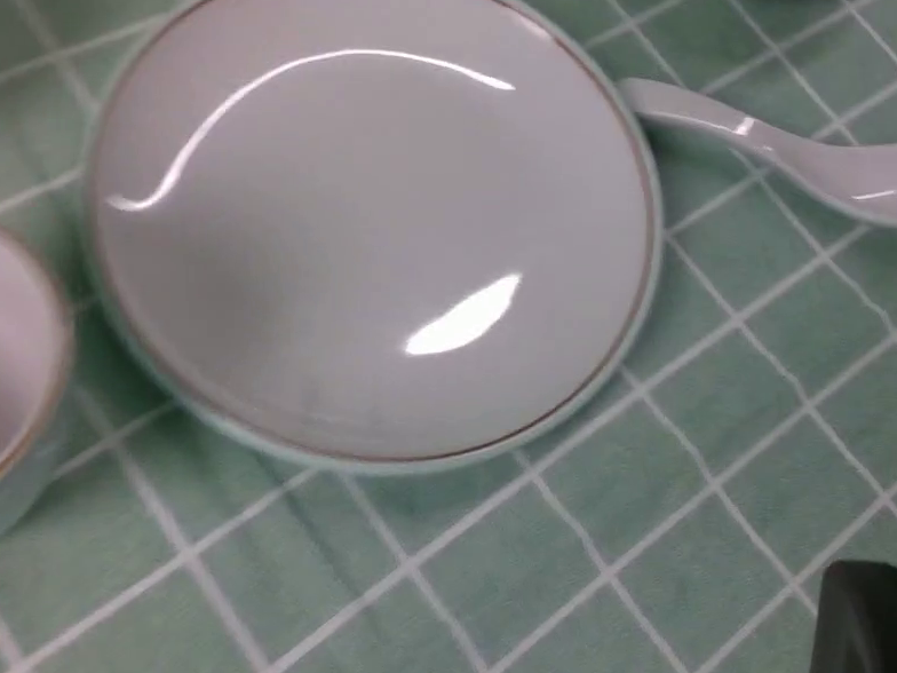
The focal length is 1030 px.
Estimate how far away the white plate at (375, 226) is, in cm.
32.1
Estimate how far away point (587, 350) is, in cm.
32.3
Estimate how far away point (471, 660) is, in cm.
29.5
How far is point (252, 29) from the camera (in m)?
0.34
